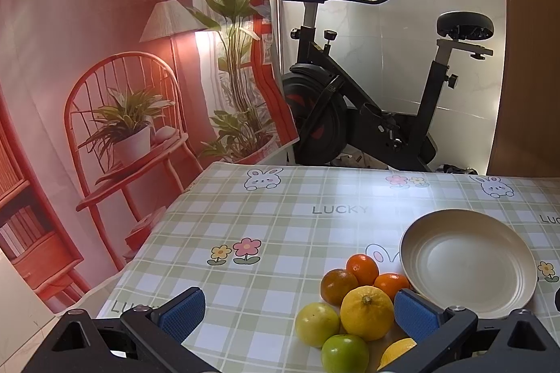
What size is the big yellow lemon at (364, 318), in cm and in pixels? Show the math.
True size: about 4.9 cm
Edges: (357, 336), (378, 288)
Apparent size = sqrt((378 - 357)^2 + (336 - 288)^2) = 52 px
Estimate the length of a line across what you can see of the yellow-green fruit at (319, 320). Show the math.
True size: about 4.6 cm
Edges: (298, 339), (334, 309)
Apparent size = sqrt((334 - 298)^2 + (339 - 309)^2) = 47 px
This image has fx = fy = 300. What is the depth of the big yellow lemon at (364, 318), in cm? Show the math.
Depth = focal length * true size / apparent size = 300 * 4.9 / 52 = 28.3 cm
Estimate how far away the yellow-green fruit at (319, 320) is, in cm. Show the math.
Depth = focal length * true size / apparent size = 300 * 4.6 / 47 = 29.4 cm
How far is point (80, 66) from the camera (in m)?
0.55
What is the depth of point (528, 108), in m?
0.51
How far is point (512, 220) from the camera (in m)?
0.40
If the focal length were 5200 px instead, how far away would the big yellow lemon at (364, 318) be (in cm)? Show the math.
Depth = focal length * true size / apparent size = 5200 * 4.9 / 52 = 490.0 cm
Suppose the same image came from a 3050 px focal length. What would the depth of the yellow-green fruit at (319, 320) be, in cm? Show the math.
Depth = focal length * true size / apparent size = 3050 * 4.6 / 47 = 298.5 cm
